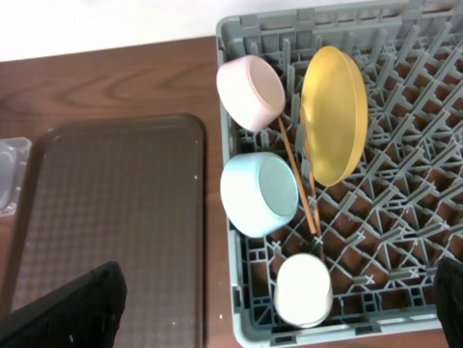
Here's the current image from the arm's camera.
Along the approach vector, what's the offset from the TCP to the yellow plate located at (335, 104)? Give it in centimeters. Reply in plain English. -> Around 37 cm forward.
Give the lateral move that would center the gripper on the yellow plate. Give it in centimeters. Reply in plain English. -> Close to 8 cm right.
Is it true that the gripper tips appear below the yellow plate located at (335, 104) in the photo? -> Yes.
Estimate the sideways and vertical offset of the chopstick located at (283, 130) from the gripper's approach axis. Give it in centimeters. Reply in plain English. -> It's 1 cm right and 8 cm down in the gripper's frame.
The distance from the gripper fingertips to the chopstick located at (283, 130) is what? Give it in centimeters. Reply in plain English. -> 43 cm.
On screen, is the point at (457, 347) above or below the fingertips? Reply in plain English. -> The point at (457, 347) appears below the fingertips in the photo.
